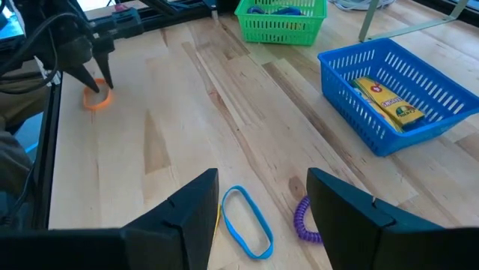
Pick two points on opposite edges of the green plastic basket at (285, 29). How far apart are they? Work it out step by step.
Physical size ≈ 13.8 cm
Opposite edges: (239, 22), (321, 22)
Apparent size = 321 - 239 = 82 px
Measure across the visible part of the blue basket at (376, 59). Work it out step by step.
Physical size ≈ 11.7 cm
Opposite edges: (350, 124), (422, 61)
Apparent size = √((422 - 350)² + (124 - 61)²) = 96 px
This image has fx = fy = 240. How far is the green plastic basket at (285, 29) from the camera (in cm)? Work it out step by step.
Depth = focal length · physical size / apparent size = 240 · 13.8 / 82 = 40.4 cm
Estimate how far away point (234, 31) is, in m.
0.486
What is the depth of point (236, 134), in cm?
31.1
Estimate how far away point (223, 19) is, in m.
0.520
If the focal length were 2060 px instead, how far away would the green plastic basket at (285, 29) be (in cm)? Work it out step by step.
Depth = focal length · physical size / apparent size = 2060 · 13.8 / 82 = 346.7 cm
